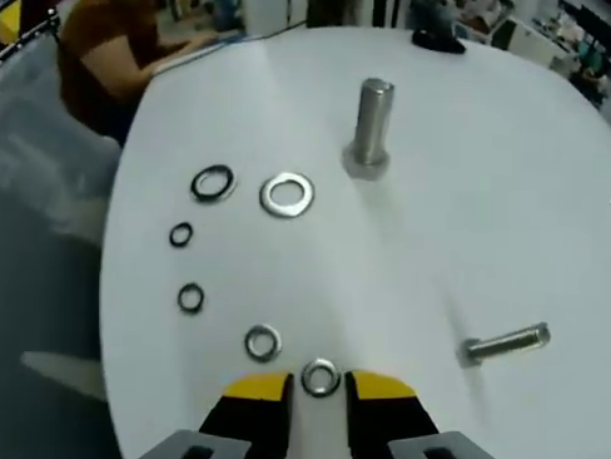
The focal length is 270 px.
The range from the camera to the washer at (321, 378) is 113 millimetres.
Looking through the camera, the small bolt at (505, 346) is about 81 millimetres away.
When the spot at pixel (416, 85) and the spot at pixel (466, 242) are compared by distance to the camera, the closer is the spot at pixel (466, 242).
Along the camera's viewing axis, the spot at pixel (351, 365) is 115 millimetres out.
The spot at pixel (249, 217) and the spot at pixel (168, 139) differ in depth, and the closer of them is the spot at pixel (249, 217).
